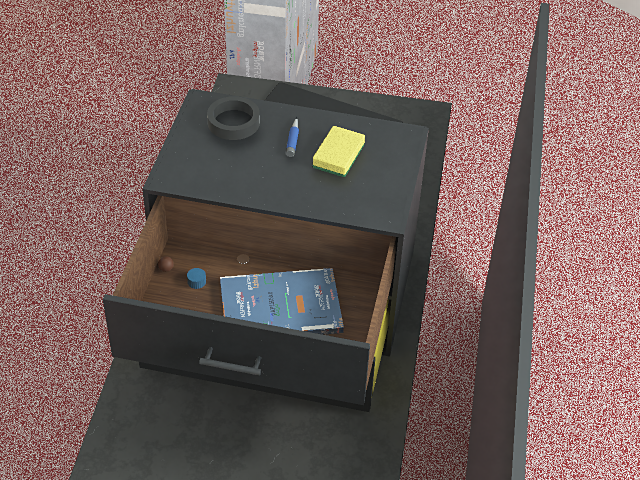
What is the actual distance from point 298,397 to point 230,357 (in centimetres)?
27.1

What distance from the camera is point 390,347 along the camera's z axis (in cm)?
227.6

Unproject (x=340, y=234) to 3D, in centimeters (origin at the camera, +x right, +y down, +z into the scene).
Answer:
(3.8, -1.0, 213.9)

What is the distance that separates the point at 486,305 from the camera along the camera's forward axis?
10.166 ft

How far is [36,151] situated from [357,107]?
1.376m

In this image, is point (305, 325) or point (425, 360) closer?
point (305, 325)

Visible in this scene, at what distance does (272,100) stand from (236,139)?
0.627m

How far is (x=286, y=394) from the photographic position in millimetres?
2206

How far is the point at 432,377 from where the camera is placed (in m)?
3.162

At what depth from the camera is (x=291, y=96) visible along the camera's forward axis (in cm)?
282.6

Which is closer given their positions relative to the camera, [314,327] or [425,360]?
[314,327]

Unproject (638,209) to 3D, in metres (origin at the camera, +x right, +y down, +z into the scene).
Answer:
(0.996, -0.095, 3.637)

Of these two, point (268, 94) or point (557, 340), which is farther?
point (557, 340)

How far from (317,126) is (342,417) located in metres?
0.558

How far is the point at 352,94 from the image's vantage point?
2857 mm

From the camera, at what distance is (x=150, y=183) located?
2.117 meters

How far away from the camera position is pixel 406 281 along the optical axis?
2427mm

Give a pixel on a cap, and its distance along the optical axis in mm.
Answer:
(196, 278), 2156 mm
